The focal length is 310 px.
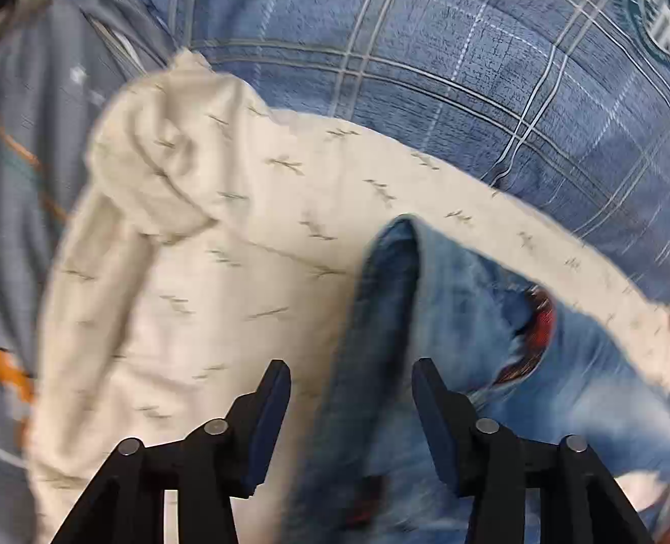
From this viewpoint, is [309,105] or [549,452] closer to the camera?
[549,452]

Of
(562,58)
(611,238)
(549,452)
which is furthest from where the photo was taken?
(611,238)

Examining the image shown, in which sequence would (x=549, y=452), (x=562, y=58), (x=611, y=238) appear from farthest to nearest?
(x=611, y=238) → (x=562, y=58) → (x=549, y=452)

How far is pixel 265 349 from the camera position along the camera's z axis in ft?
0.607

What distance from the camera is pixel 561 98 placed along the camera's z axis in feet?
0.581

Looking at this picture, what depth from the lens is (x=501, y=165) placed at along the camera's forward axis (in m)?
0.229

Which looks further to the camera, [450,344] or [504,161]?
[504,161]

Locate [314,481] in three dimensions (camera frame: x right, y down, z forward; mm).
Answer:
(-13, 117, 147)

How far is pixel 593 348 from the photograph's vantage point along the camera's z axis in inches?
7.30

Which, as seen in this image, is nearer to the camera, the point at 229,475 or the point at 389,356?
the point at 229,475

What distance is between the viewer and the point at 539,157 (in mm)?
216

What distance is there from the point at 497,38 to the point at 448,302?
20.1 cm

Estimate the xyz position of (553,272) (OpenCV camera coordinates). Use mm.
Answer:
(237, -1, 282)

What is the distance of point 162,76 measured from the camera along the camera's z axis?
18.0cm

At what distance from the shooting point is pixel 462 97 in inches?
7.87

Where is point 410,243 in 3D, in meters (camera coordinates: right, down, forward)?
(0.046, -0.018, 0.187)

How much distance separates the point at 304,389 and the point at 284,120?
19.8cm

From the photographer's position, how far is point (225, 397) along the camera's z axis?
169 mm

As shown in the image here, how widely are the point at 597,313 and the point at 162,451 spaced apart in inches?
17.43

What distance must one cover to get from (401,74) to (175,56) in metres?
0.186

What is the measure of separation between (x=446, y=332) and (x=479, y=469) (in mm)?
111

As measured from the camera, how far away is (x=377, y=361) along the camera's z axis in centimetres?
16.5

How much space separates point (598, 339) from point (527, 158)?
0.544ft
